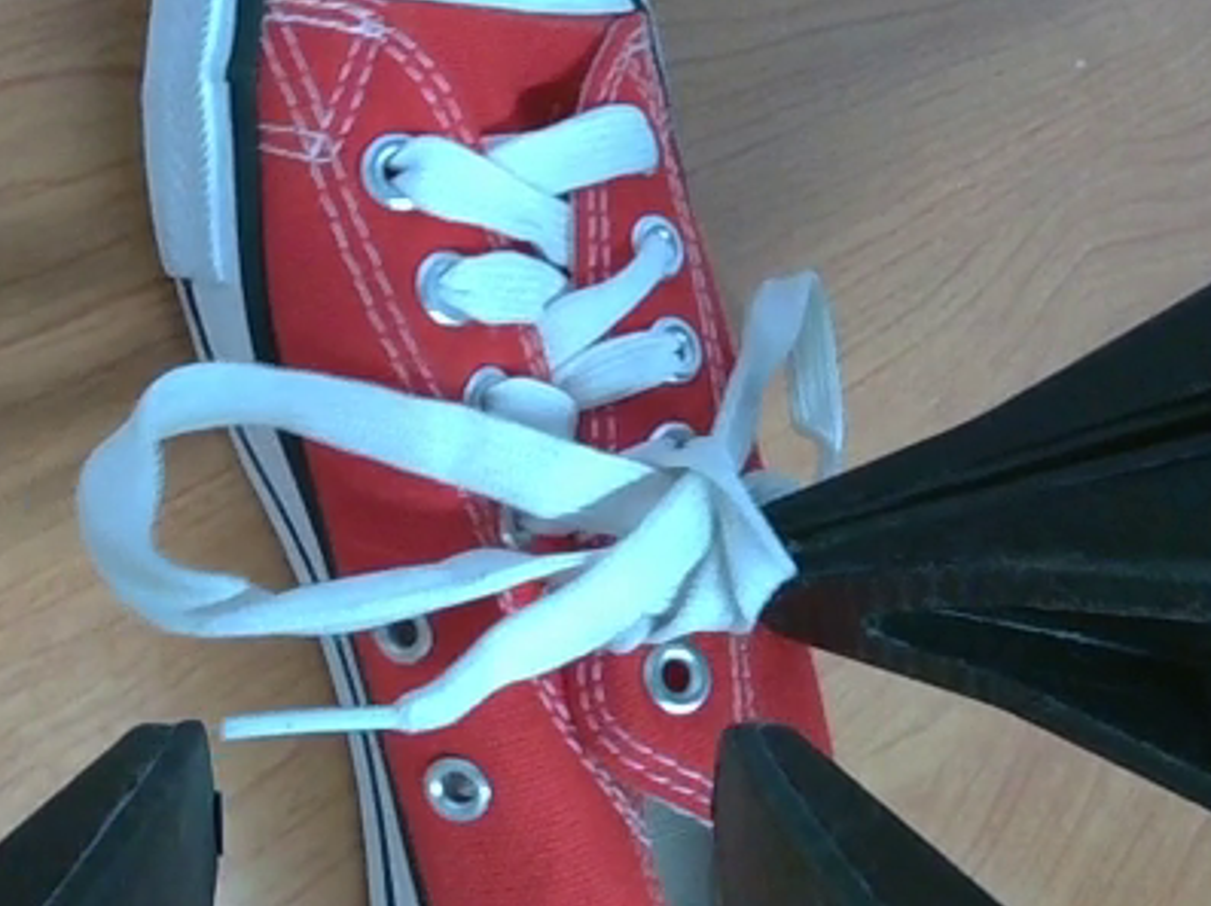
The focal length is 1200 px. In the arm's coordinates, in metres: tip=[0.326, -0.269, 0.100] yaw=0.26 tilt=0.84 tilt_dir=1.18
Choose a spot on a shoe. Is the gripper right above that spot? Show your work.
Shoe: at (480, 385)
Spot straight below the gripper: (117, 719)
Offset right in the picture ≈ 0.031 m
Offset up in the picture ≈ 0.043 m
Picture right, in the arm's axes = (cos(yaw), sin(yaw)) = (cos(0.26), sin(0.26)) = (0.966, 0.257)
Picture up, in the arm's axes = (-sin(yaw), cos(yaw)) = (-0.257, 0.966)
Move = offset right · picture right + offset up · picture up = 0.031 · (0.966, 0.257) + 0.043 · (-0.257, 0.966) = (0.019, 0.050) m
Goal = tip + move = (0.326, -0.269) + (0.019, 0.050) = (0.345, -0.219) m
Length of the move = √(0.019² + 0.050²) = 0.053 m
Lined up (within 0.02 m)? 0.053 ≥ 0.02, so no
